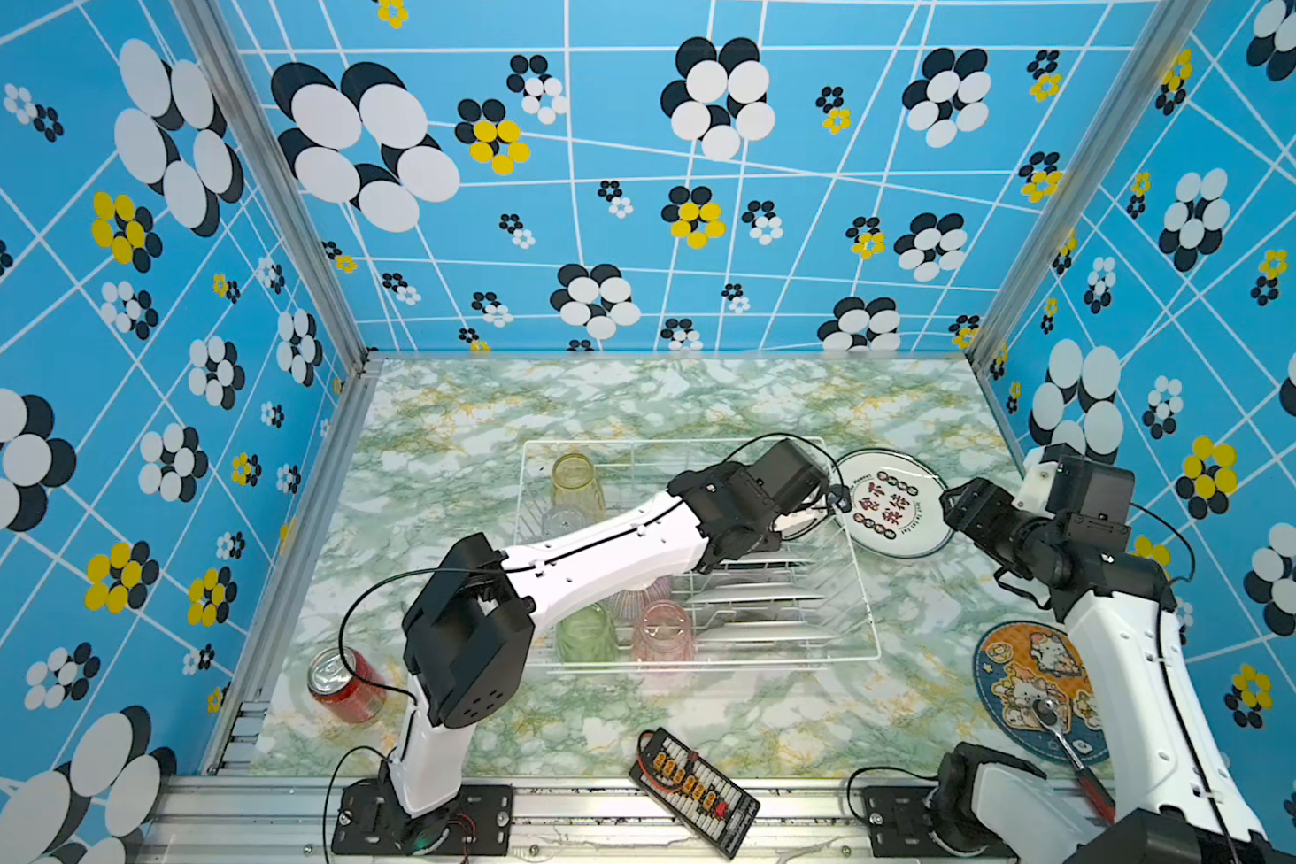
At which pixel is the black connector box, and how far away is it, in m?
(690, 787), 0.754 m
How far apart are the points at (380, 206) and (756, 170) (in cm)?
58.7
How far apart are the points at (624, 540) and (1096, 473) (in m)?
0.435
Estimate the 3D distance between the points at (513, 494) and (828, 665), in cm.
51.9
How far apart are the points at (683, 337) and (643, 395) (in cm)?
15.1
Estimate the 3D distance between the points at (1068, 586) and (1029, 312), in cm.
72.3
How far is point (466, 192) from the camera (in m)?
1.010
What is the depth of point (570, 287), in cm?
115.8
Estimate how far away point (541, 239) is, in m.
1.084
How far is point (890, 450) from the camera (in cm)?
107.8
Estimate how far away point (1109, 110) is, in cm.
88.6
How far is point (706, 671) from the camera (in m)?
0.859
